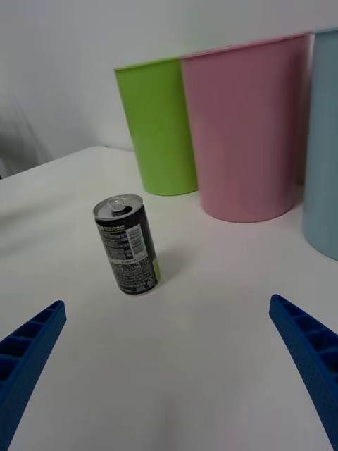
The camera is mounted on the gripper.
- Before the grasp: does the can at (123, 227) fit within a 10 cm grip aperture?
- Yes
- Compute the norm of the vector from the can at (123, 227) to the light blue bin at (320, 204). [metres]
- 0.21 m
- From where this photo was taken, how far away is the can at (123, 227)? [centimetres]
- 27 cm
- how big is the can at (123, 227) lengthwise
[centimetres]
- 11 cm
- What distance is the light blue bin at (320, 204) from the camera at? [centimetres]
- 30 cm
